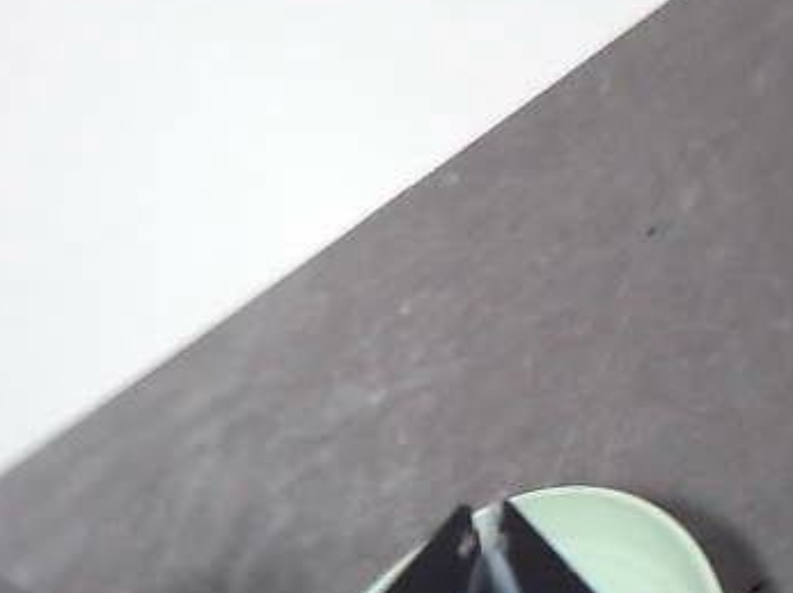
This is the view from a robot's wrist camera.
Input: how to center the jaws on the plate at <640, 587>? left or right, up or down, how much
A. 54 millimetres left / 140 millimetres down B. 54 millimetres right / 140 millimetres up C. 54 millimetres right / 140 millimetres down D. 54 millimetres left / 140 millimetres up
Output: C. 54 millimetres right / 140 millimetres down
Input: Along the approach direction, how far must the gripper still advance to reach the plate at <640, 587>?
A. 82 millimetres B. 123 millimetres C. 186 millimetres D. 54 millimetres
Output: C. 186 millimetres
